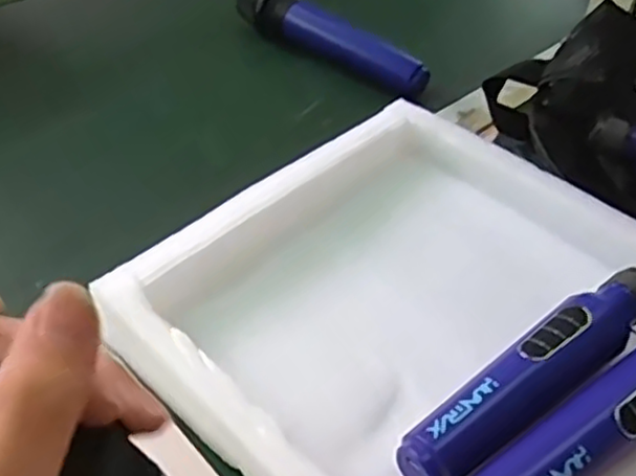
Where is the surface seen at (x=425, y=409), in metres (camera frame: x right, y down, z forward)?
(0.058, 0.092, 0.402)

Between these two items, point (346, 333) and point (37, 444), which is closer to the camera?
point (37, 444)

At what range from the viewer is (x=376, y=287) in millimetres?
446

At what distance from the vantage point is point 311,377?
1.317 ft

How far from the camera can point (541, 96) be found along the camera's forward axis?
1.922ft

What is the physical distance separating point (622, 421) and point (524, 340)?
0.059 m

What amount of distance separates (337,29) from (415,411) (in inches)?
15.96

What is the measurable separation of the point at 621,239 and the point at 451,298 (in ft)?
0.395

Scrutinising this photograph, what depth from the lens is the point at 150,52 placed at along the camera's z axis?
634 mm

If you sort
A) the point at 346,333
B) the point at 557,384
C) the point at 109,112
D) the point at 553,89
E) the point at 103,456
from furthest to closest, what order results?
1. the point at 109,112
2. the point at 553,89
3. the point at 346,333
4. the point at 557,384
5. the point at 103,456

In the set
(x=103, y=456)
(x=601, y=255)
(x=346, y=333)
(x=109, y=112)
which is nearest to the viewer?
(x=103, y=456)

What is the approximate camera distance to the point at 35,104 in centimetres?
65.3

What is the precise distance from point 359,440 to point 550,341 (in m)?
0.113

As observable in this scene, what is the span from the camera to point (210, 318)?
1.329 feet

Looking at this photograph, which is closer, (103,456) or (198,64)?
(103,456)

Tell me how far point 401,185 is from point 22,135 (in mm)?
369

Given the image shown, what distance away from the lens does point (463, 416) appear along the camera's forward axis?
36.1cm

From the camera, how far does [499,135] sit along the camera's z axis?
1.977ft

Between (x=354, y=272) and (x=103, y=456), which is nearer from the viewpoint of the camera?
(x=103, y=456)

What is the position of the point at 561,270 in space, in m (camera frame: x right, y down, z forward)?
(0.157, 0.021, 0.485)

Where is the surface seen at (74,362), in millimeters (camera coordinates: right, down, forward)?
(-55, 28, 163)

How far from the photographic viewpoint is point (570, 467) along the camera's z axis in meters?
0.349

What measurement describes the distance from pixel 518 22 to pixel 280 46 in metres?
0.471
